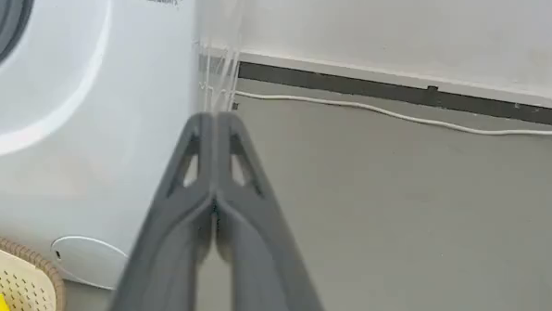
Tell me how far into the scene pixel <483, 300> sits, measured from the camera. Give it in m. 0.736 meters
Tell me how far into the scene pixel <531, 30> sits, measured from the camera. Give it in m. 0.864 meters
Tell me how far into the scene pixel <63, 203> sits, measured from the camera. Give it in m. 0.473 meters
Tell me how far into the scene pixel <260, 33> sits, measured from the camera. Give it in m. 0.889 meters
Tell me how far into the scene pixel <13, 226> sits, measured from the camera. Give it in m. 0.513 meters
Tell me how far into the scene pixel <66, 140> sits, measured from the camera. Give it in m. 0.410 meters
